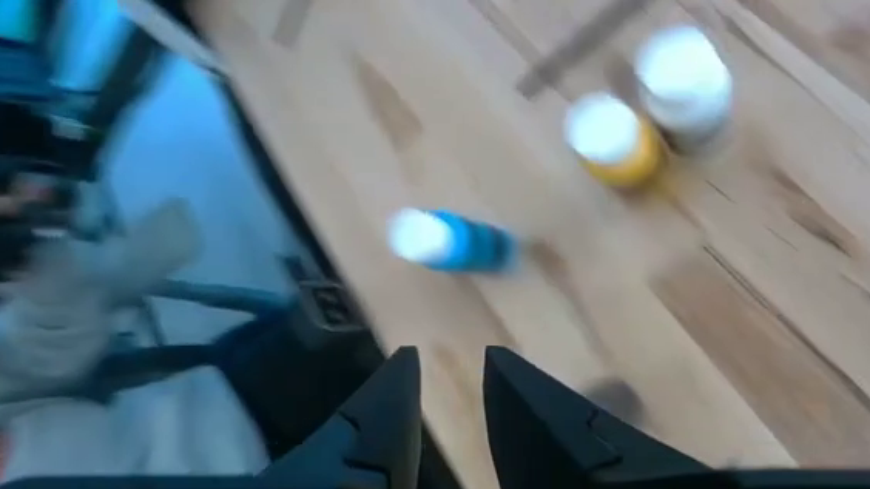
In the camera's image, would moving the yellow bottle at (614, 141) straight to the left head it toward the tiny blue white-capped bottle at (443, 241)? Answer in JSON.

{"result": "yes"}

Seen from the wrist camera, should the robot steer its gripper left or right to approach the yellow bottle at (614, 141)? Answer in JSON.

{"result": "right"}

